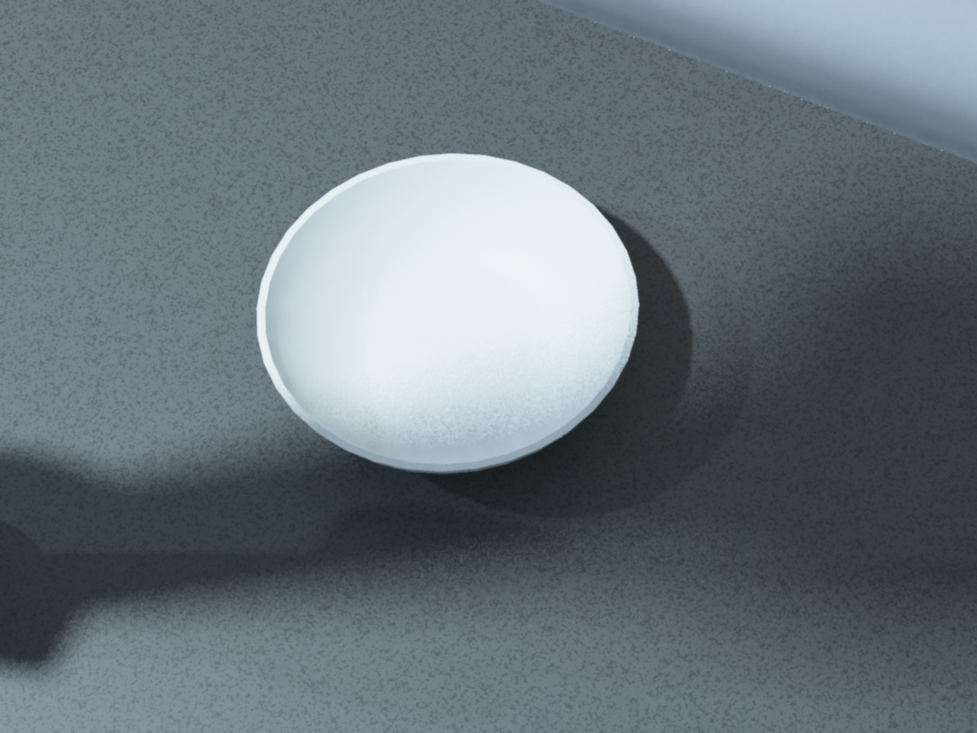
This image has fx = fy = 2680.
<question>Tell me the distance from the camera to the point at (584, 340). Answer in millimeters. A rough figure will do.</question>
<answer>1034 mm.</answer>
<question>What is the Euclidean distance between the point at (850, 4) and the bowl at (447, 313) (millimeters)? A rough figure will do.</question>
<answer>528 mm.</answer>
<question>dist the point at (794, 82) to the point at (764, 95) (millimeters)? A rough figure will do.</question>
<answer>565 mm.</answer>
